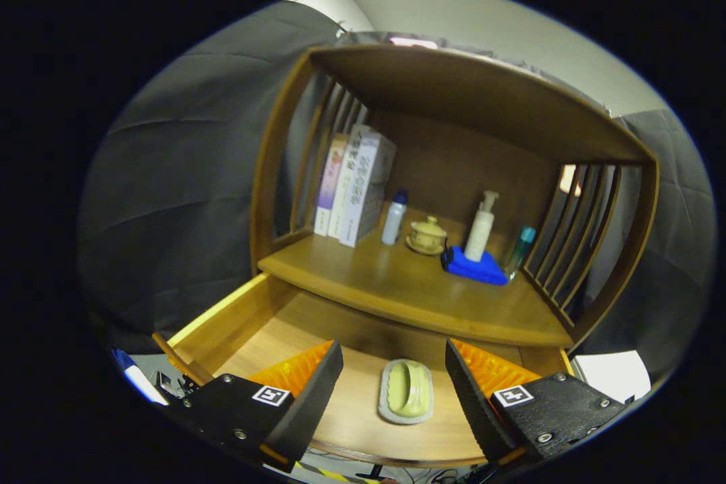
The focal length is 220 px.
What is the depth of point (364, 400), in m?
0.224
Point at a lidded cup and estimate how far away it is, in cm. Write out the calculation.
Location: (427, 235)
Opposite edges: (410, 229), (446, 241)
Size in the image = √((446 - 410)² + (241 - 229)²) = 38 px
Physical size ≈ 8.3 cm
Distance from the camera = focal length · physical size / size in the image = 220 · 8.3 / 38 = 48.1 cm
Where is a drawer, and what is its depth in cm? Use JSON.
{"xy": [273, 322], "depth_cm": 31.4}
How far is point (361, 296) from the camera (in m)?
0.279
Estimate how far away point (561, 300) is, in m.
0.324
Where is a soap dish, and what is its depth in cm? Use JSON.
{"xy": [405, 390], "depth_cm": 22.6}
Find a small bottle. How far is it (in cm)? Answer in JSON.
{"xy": [394, 217], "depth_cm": 44.7}
